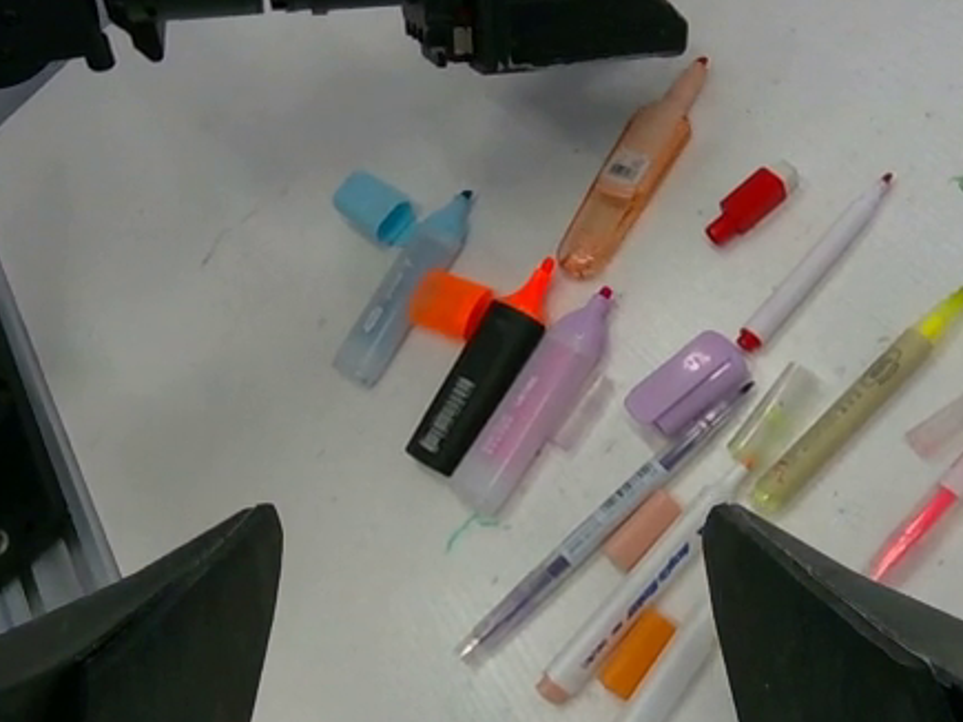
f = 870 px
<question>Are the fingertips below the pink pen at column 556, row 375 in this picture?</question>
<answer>Yes</answer>
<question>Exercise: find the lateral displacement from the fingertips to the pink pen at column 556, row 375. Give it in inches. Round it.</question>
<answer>Right by 1 in</answer>
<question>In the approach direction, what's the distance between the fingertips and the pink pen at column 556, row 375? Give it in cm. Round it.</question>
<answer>14 cm</answer>
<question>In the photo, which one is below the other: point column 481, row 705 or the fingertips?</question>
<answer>Point column 481, row 705</answer>
